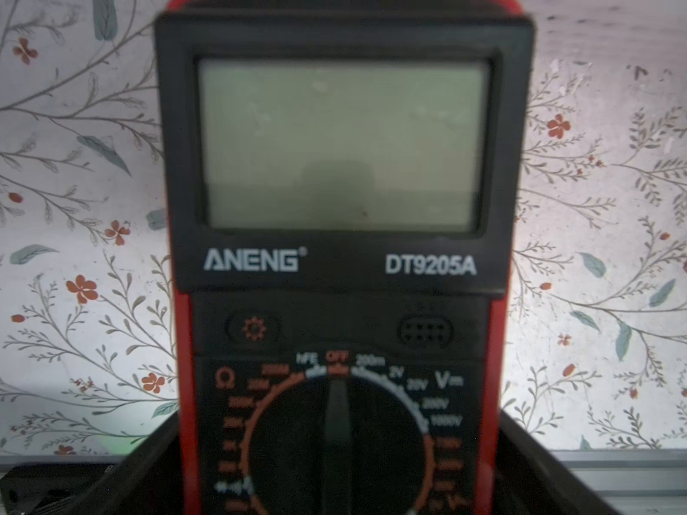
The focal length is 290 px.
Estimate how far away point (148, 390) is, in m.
0.212
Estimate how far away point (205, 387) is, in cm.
6.2
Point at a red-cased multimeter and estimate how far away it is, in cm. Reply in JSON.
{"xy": [343, 115], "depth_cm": 5.7}
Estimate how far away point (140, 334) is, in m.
0.203
